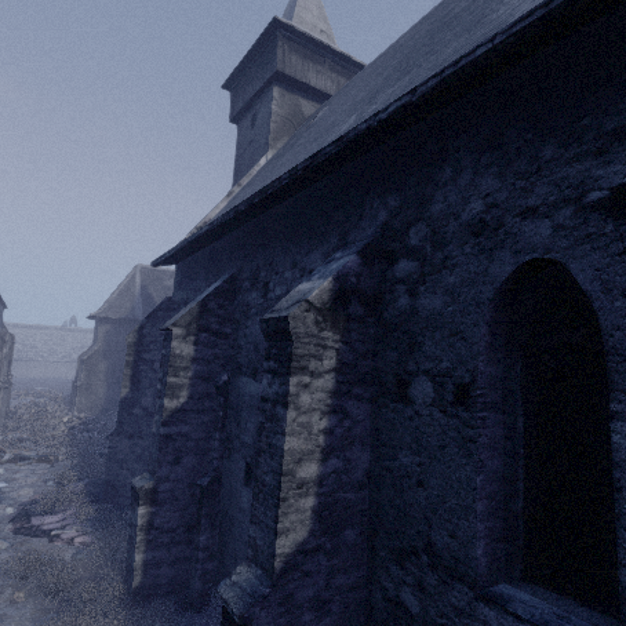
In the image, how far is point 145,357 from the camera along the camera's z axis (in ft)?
40.8

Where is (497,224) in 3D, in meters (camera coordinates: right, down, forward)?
(1.60, -0.78, 3.88)

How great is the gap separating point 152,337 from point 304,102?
947 cm

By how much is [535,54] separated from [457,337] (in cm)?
248

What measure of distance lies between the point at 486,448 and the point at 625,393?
126 cm

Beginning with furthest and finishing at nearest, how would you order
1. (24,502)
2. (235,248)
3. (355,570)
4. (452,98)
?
1. (24,502)
2. (235,248)
3. (355,570)
4. (452,98)

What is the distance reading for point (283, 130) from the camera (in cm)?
1467

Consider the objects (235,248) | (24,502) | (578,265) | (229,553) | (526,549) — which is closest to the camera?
(578,265)

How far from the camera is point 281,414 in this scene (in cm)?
454

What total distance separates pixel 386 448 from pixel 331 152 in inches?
139

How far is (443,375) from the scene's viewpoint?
4.21m

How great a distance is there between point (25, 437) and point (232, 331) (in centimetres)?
1858

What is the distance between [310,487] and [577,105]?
4088 millimetres

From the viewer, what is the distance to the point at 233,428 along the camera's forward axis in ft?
26.8

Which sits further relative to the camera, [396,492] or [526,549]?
[396,492]

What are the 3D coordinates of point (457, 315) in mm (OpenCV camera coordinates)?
(1333, 13, 4143)

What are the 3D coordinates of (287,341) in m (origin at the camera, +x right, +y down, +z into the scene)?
(-0.28, 0.29, 4.66)

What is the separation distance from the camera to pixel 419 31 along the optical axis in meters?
9.41

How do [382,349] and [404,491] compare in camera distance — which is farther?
[382,349]

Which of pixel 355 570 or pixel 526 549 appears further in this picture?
pixel 355 570

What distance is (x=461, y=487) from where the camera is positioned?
3.92m

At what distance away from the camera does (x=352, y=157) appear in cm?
567

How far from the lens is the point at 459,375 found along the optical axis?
13.3ft
